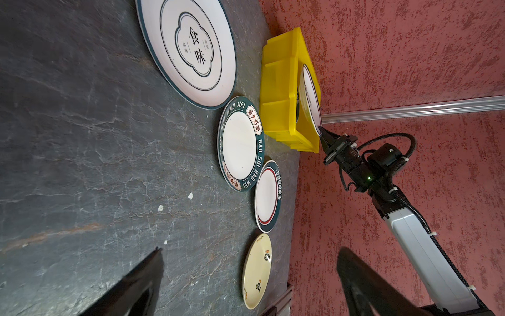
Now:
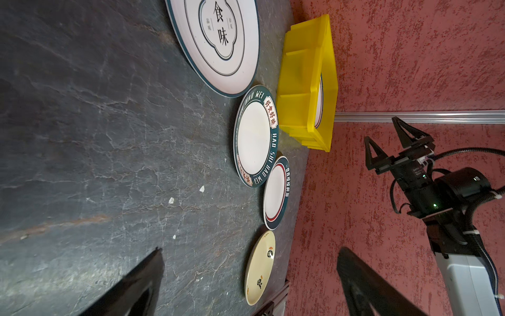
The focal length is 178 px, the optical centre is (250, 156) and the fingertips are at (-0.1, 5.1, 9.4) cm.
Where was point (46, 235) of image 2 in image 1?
[45, 243]
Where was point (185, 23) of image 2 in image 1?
[163, 48]
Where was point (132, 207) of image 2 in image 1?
[123, 215]
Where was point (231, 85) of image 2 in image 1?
[210, 98]
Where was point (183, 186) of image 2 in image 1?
[171, 194]
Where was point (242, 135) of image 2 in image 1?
[226, 143]
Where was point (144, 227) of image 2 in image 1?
[135, 234]
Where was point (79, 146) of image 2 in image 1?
[71, 163]
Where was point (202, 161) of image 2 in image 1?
[189, 169]
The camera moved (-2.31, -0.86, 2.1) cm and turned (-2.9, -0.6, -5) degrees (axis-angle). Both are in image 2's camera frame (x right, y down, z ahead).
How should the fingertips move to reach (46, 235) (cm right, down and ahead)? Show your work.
Match in image 1: (45, 243)
Lens distortion: small
With the camera's turn undone = (45, 243) rotated by (2.9, 0.6, 5) degrees = (47, 214)
Shift in y = 214 − 235 = -21 px
Pixels from centre = 214 − 156 = 58 px
Depth = (focal length × move down − pixels from centre × move ahead) / shift = (178 × (-0.86) − 58 × 2.1) / (-21) = (-153.08 − 121.8) / (-21) = -274.88 / (-21) = 13.1 cm
Right of the camera ≈ -15.1 cm
Down from the camera ≈ 5.4 cm
Offset = (right, down, depth) − fingertips = (-15.1, 5.4, 13.1) − (-0.1, 5.1, 9.4) = (-15.0, 0.3, 3.7) cm
Is that point where the fingertips would close? no
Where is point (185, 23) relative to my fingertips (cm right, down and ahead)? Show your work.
Match in image 1: (163, 48)
Lens distortion: small, but non-square pixels can throw off triangulation
Depth by eye ≈ 19.1 cm
Right of the camera ≈ -7.0 cm
Down from the camera ≈ -13.4 cm
Offset = (right, down, depth) − fingertips = (-7.0, -13.4, 19.1) − (-0.1, 5.1, 9.4) = (-6.9, -18.5, 9.7) cm
Is that point where the fingertips would close? no
